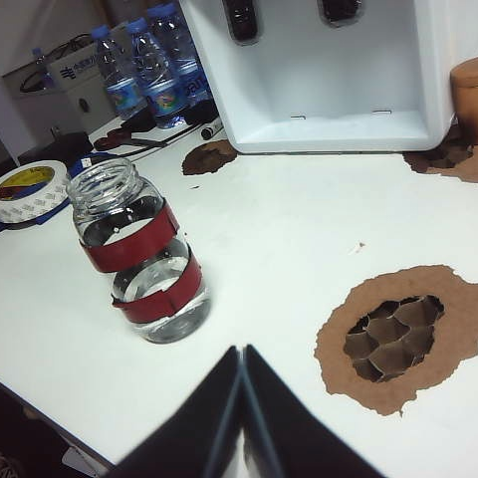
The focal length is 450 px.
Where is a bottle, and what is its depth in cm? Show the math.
Position in the image: (159, 82)
Endpoints: (139, 79), (173, 65)
Size in pixels = √((173 - 139)² + (79 - 65)²) = 37 px
Actual size ≈ 5.9 cm
Distance = focal length × actual size / size in pixels = 450 × 5.9 / 37 = 71.8 cm
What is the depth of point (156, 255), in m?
0.299
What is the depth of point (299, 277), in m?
0.340
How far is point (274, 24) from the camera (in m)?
0.453
